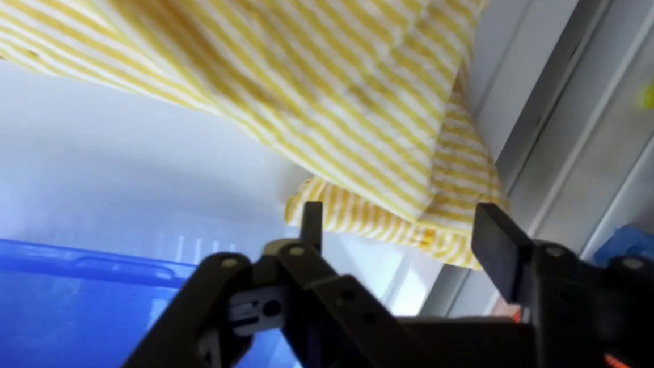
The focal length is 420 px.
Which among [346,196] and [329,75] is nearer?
[329,75]

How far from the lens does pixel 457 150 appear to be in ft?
0.926

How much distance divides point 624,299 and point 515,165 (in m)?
0.299

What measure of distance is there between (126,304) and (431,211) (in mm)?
215

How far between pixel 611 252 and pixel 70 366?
441 millimetres

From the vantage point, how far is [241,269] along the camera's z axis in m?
0.112

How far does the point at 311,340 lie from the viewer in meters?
0.105

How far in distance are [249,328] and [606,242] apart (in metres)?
0.388

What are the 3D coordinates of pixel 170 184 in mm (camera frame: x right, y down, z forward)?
(-96, 0, 253)

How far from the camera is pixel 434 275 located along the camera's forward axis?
35.4cm

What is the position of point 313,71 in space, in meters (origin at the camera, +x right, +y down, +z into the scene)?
(-0.007, -0.060, 0.223)

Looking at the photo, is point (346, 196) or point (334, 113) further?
point (346, 196)

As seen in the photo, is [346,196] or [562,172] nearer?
[346,196]

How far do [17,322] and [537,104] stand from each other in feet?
1.404

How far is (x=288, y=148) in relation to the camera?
0.764 ft

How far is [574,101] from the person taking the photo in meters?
0.360

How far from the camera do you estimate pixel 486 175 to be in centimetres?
29.0

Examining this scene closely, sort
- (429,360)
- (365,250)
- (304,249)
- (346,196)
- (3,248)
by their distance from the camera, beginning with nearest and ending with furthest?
(429,360)
(304,249)
(3,248)
(346,196)
(365,250)

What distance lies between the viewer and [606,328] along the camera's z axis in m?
0.117

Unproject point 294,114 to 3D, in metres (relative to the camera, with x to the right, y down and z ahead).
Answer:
(-0.018, -0.038, 0.226)

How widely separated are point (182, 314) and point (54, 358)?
25.3cm

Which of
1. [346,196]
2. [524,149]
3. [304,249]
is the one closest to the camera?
[304,249]

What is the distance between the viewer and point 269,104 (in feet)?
0.728
